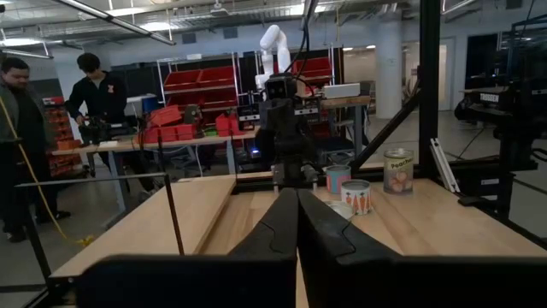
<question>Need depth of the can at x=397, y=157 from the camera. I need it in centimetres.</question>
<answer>~64.6cm.</answer>
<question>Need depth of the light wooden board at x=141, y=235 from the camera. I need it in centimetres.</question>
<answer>~48.7cm.</answer>
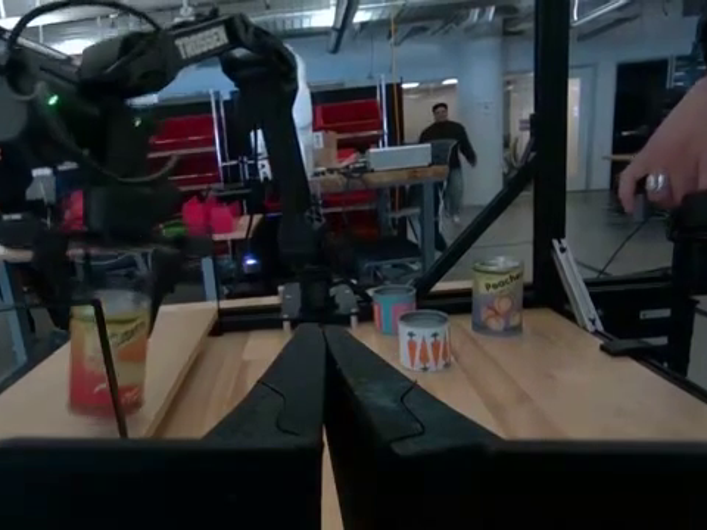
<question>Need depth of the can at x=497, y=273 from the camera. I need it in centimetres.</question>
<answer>~64.7cm.</answer>
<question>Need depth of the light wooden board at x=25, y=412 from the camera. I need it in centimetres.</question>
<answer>~47.5cm.</answer>
